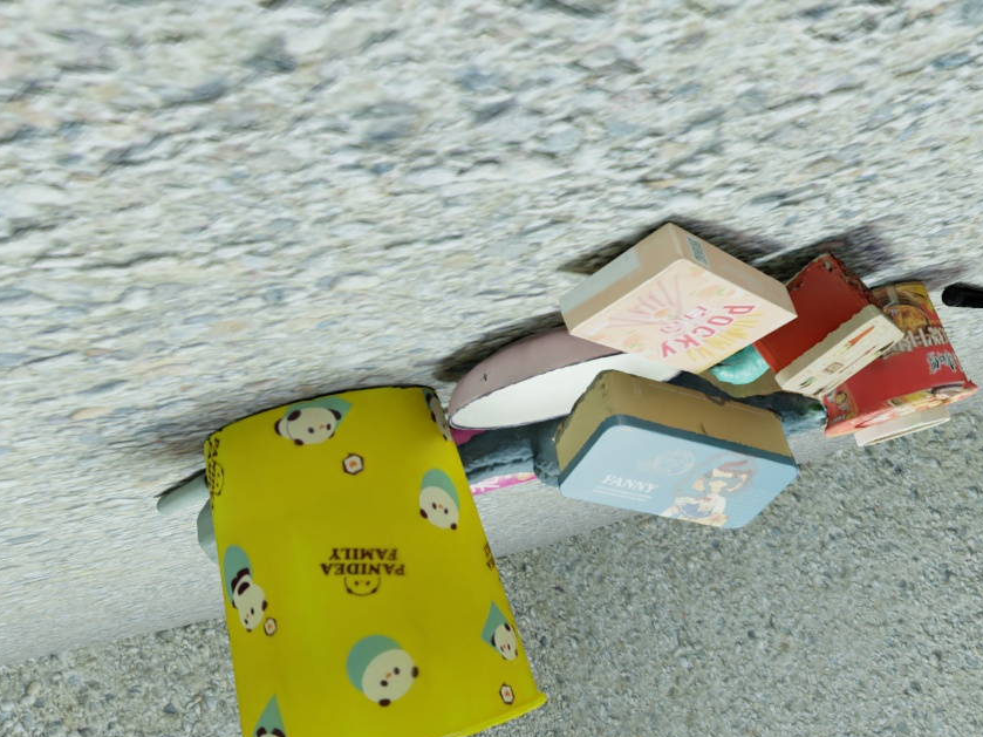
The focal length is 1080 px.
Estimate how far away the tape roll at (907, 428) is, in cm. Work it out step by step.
Opposite edges: (855, 440), (950, 412)
Physical span ≈ 9.0 cm
Apparent span = √((950 − 855)² + (440 − 412)²) = 99 px
Depth = focal length × physical span ÷ apparent span = 1080 × 9.0 ÷ 99 = 98.2 cm
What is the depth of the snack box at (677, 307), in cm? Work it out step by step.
Opposite edges: (561, 299), (795, 317)
Physical span ≈ 14.6 cm
Apparent span = √((795 − 561)² + (317 − 299)²) = 235 px
Depth = focal length × physical span ÷ apparent span = 1080 × 14.6 ÷ 235 = 67.1 cm
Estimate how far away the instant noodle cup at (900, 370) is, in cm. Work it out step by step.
Opposite edges: (825, 431), (977, 387)
Physical span ≈ 14.3 cm
Apparent span = √((977 − 825)² + (431 − 387)²) = 158 px
Depth = focal length × physical span ÷ apparent span = 1080 × 14.3 ÷ 158 = 97.7 cm
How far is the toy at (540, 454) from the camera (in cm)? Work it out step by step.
Opposite edges: (467, 475), (816, 400)
Physical span ≈ 30.8 cm
Apparent span = √((816 − 467)² + (475 − 400)²) = 357 px
Depth = focal length × physical span ÷ apparent span = 1080 × 30.8 ÷ 357 = 93.2 cm
